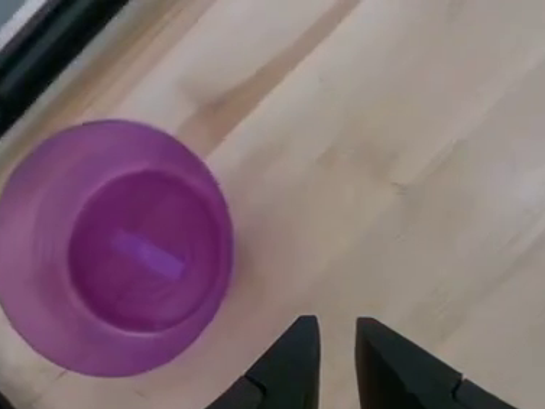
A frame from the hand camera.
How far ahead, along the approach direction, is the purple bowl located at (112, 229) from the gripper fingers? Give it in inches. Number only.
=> 6.6
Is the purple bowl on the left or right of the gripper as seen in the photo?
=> left
